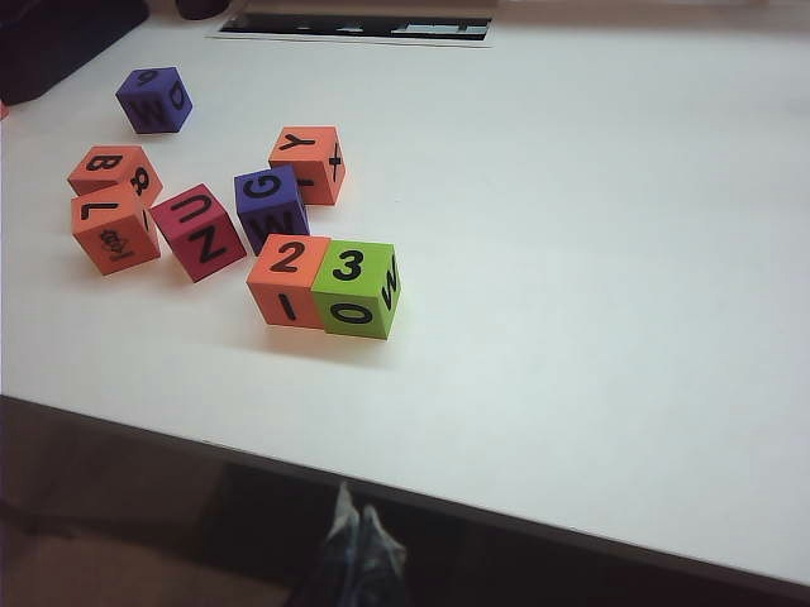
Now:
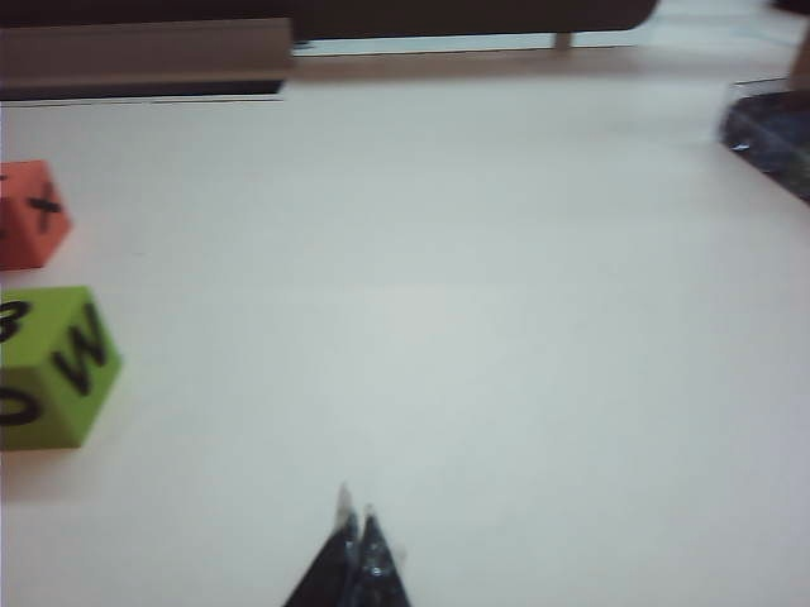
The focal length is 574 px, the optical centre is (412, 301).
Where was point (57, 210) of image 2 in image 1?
[340, 162]
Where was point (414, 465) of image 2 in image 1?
[586, 383]
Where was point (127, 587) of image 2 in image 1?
[426, 422]
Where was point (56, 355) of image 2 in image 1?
[383, 289]
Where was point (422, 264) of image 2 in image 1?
[601, 234]
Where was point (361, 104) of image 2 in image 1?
[558, 56]
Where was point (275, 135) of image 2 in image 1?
[484, 90]
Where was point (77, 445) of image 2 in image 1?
[386, 338]
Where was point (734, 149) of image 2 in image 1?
out of view
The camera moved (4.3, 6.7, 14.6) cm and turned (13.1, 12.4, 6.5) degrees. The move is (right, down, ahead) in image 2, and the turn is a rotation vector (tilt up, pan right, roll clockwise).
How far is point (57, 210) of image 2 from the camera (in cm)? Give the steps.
In image 1: (340, 162)
Lens distortion: small
Corrected for the turn = (340, 162) rotated by (-13.1, -12.4, -6.5) degrees = (203, 309)
Parallax in x = 203 − 57 = 146 px
Pixels from centre = 203 − 412 = -209 px
Depth = (focal length × move right − pixels from centre × move ahead) / parallax = (574 × 4.3 − (-209) × 14.6) / 146 = (2468.2 − (-3051.4)) / 146 = 5519.6 / 146 = 37.8 cm
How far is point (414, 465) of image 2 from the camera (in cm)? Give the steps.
In image 1: (586, 383)
Lens distortion: small
Corrected for the turn = (586, 383) rotated by (-13.1, -12.4, -6.5) degrees = (478, 503)
Parallax in x = 478 − 414 = 64 px
Pixels from centre = 478 − 412 = 66 px
Depth = (focal length × move right − pixels from centre × move ahead) / parallax = (574 × 4.3 − 66 × 14.6) / 64 = (2468.2 − 963.6) / 64 = 1504.6 / 64 = 23.5 cm
